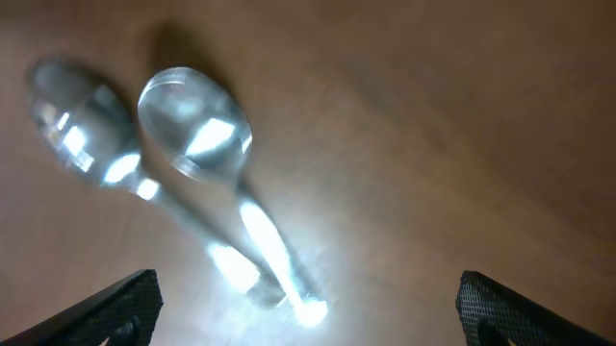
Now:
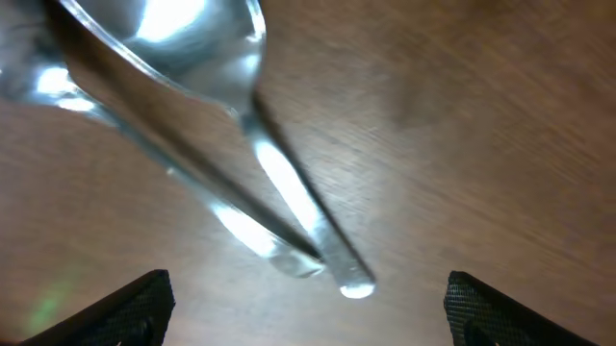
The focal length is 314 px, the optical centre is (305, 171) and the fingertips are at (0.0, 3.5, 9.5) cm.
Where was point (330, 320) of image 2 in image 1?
out of view
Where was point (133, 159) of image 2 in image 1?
[156, 221]
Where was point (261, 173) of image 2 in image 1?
[244, 224]
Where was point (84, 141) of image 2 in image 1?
[124, 210]
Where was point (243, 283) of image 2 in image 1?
[224, 318]
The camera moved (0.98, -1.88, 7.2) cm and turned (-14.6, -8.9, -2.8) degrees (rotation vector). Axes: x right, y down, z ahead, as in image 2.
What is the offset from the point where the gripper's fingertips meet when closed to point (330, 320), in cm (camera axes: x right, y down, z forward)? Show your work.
Same point in image 1: out of view, so can't triangulate
Depth by eye ≈ 19.1 cm
Right of the camera = (x − centre x) × depth ÷ focal length = (330 − 305) × 19.1 ÷ 314 = 1.5 cm
Down from the camera = (y − centre y) × depth ÷ focal length = (320 − 171) × 19.1 ÷ 314 = 9.1 cm
From the fingertips = (right, down, depth) − fingertips = (1.5, 9.1, 19.1) − (0.0, 3.5, 9.5) = (1.5, 5.6, 9.6) cm
Between the fingers? no
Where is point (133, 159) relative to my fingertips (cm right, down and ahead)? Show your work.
Same point in image 1: (156, 221)
Lens distortion: small
Corrected for the turn = (156, 221) rotated by (14.6, 8.9, 2.8) degrees = (213, 134)
Disparity in x = 213 − 133 = 80 px
Pixels from centre = 213 − 305 = -92 px
Depth = (focal length × move right − pixels from centre × move ahead) ÷ disparity = (314 × 0.98 − (-92) × 7.2) ÷ 80 = (307.72 − (-662.4)) ÷ 80 = 970.12 ÷ 80 = 12.1 cm
Right of the camera = (x − centre x) × depth ÷ focal length = (133 − 305) × 12.1 ÷ 314 = -6.6 cm
Down from the camera = (y − centre y) × depth ÷ focal length = (159 − 171) × 12.1 ÷ 314 = -0.5 cm
From the fingertips = (right, down, depth) − fingertips = (-6.6, -0.5, 12.1) − (0.0, 3.5, 9.5) = (-6.6, -4.0, 2.6) cm
Between the fingers? no
